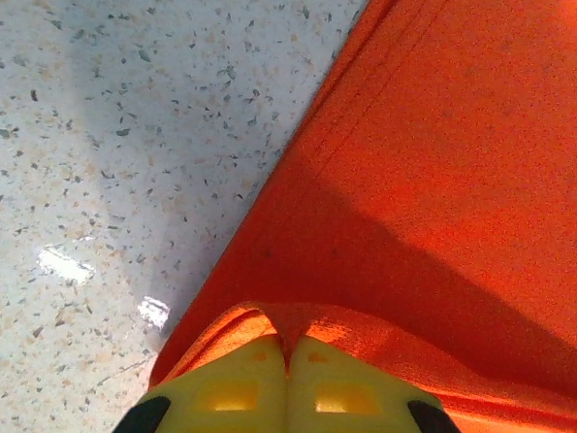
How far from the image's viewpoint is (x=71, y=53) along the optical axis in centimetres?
11.8

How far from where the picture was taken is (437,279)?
16.6 centimetres

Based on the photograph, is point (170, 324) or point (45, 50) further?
point (170, 324)

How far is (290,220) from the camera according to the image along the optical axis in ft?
0.472

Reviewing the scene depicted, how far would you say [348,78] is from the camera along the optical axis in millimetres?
135

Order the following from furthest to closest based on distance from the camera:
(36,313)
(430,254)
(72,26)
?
(430,254), (36,313), (72,26)

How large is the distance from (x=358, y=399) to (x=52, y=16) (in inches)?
5.37

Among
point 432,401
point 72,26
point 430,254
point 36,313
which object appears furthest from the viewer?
point 430,254

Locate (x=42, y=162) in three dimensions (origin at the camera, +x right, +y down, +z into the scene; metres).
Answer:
(-0.083, -0.018, 0.124)

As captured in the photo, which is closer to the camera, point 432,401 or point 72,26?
point 432,401

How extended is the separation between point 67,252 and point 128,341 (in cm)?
4.2

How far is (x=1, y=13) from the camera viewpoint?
0.112 meters

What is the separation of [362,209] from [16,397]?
6.05 inches

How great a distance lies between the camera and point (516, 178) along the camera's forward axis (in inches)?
6.27

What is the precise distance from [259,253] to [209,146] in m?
0.044

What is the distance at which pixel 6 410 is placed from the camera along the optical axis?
14.4cm

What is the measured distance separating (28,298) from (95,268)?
27mm

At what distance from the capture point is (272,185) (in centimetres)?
13.9

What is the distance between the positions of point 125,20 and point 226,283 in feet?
0.314

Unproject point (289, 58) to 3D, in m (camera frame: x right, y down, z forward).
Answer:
(0.000, -0.055, 0.131)

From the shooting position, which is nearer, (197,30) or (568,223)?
(197,30)

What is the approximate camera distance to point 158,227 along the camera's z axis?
0.450 ft

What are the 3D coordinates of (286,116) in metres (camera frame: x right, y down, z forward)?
(-0.001, -0.036, 0.136)
